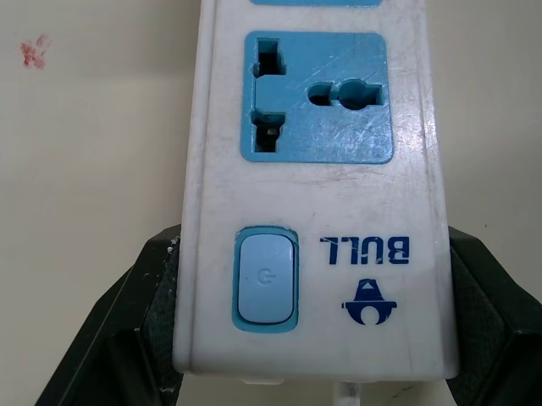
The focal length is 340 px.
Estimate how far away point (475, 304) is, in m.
0.07
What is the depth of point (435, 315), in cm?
6.8
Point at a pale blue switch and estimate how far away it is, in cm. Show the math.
Position in the image: (266, 255)
Edge pixels: (266, 234), (266, 323)
Size in pixels = 323 - 234 = 89 px
Physical size ≈ 1.8 cm
Distance from the camera = focal length * physical size / size in pixels = 340 * 1.8 / 89 = 6.9 cm
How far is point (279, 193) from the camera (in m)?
0.07
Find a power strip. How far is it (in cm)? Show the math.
Position in the image: (315, 274)
Edge pixels: (185, 190), (442, 190)
Size in pixels = 442 - 185 = 257 px
Physical size ≈ 5.7 cm
Distance from the camera = focal length * physical size / size in pixels = 340 * 5.7 / 257 = 7.5 cm
